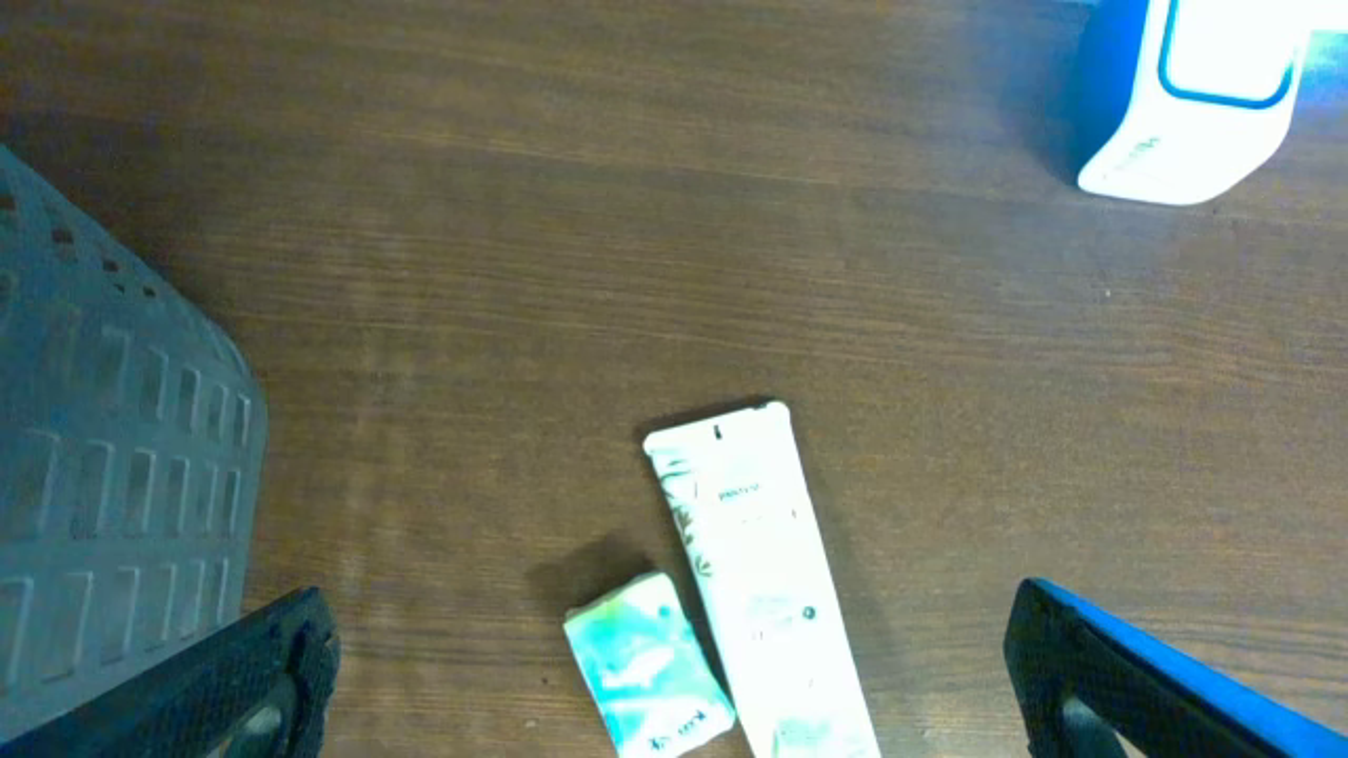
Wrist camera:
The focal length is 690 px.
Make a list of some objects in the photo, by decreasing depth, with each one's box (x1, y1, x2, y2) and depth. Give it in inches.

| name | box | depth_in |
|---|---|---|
| white rectangular packet | [645, 402, 880, 758] | 13.0 |
| white and teal packet | [564, 573, 735, 758] | 11.9 |
| gray plastic basket | [0, 147, 267, 741] | 8.4 |

